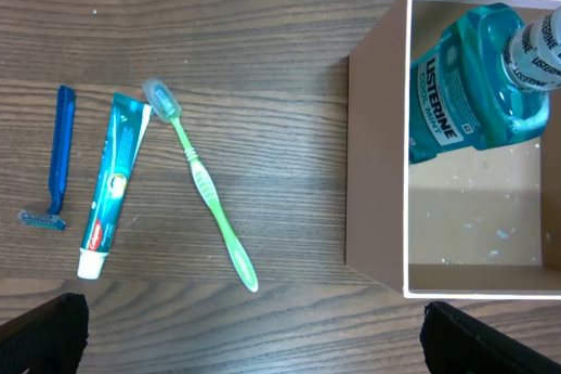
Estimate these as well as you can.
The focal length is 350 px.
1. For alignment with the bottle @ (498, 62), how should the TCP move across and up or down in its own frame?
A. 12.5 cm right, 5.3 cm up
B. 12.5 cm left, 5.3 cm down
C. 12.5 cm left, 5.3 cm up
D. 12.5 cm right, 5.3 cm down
A
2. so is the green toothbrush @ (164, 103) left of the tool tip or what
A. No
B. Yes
B
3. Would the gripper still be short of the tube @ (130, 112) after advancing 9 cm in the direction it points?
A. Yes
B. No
A
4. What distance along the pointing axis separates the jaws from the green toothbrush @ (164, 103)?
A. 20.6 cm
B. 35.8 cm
A
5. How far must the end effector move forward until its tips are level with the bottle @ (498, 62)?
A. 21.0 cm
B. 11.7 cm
B
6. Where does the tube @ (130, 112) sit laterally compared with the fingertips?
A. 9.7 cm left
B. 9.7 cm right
A
